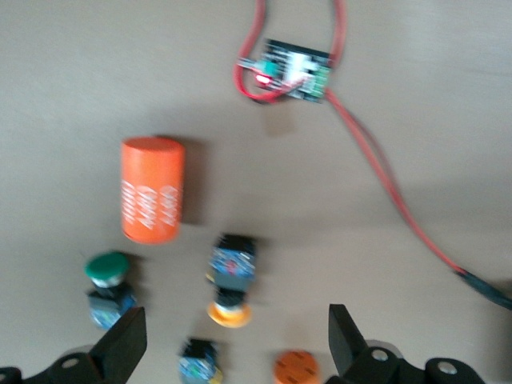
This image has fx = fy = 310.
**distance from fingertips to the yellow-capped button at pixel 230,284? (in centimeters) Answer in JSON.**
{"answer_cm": 11.2}

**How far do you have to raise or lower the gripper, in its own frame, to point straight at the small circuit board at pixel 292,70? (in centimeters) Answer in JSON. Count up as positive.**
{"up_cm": 14.6}

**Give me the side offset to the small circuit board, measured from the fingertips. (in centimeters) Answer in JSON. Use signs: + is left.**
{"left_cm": -3.5}

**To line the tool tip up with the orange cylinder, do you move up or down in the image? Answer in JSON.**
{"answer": "up"}

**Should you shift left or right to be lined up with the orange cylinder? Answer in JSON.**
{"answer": "left"}

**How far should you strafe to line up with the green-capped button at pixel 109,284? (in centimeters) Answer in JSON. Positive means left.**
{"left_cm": 13.5}

